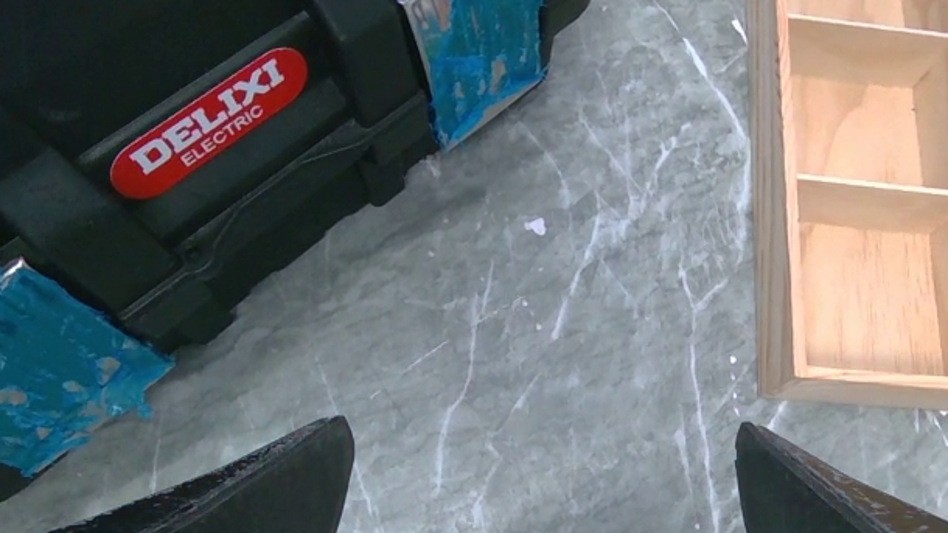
the black toolbox near 64,67 offset left or right	Left: 13.8 cm
camera range to the black toolbox near 64,67	18.8 cm
